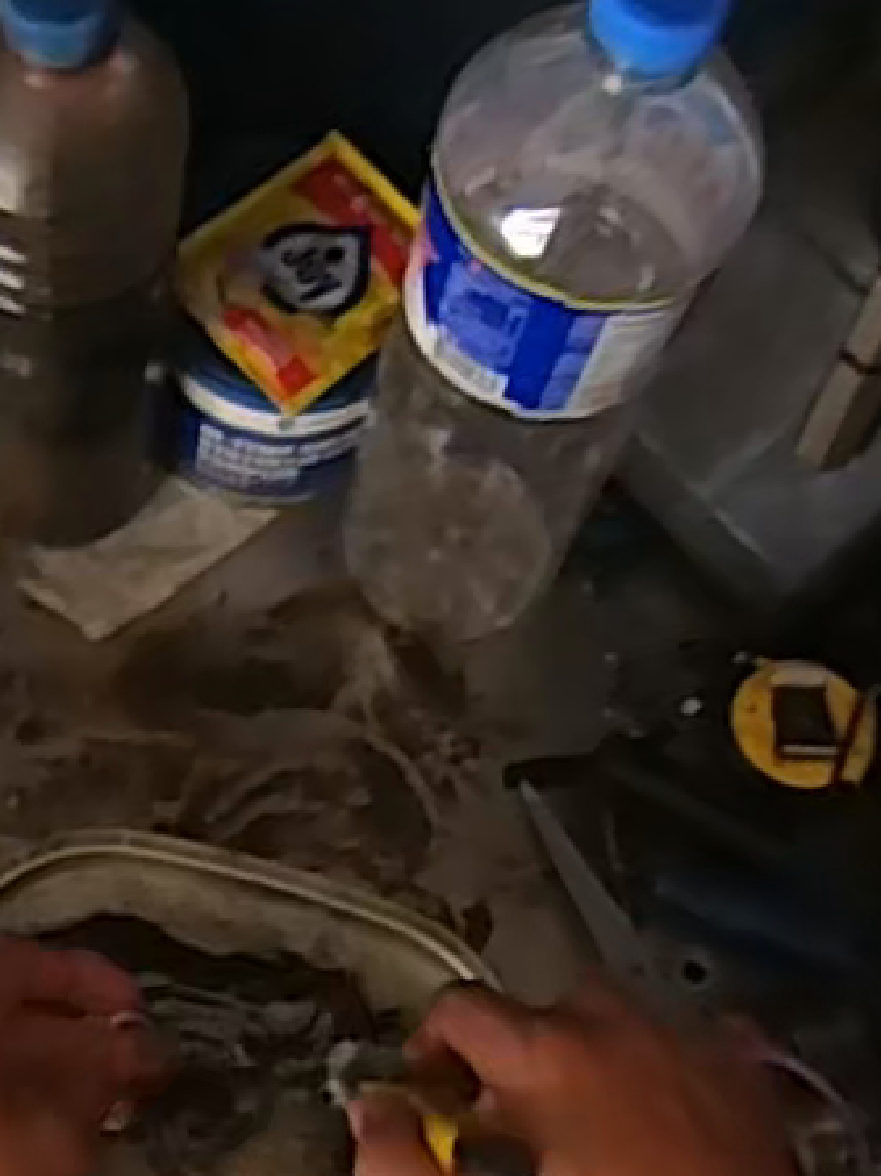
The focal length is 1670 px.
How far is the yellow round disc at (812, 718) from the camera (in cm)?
64.3
